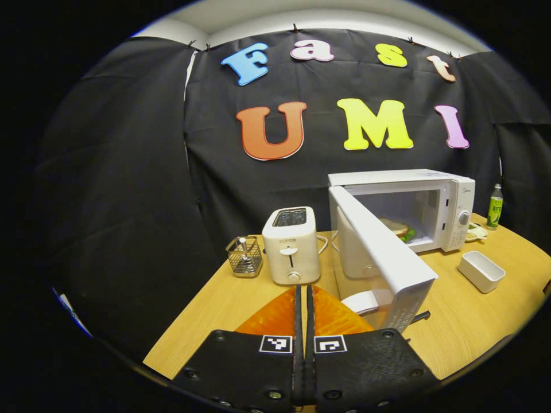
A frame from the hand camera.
i need the depth for the surface at (x=206, y=102)
I need it in cm. Reply in plain English. I'd estimate 69.0 centimetres.
Tell me: the surface at (x=349, y=209) or the surface at (x=200, y=277), which is nearer the camera? Reply in plain English. The surface at (x=349, y=209) sits closer.
Please determine how far apart the surface at (x=335, y=124) and the surface at (x=310, y=80) are. I need it in cm. Reply in plain English. Roughly 28.9 centimetres.
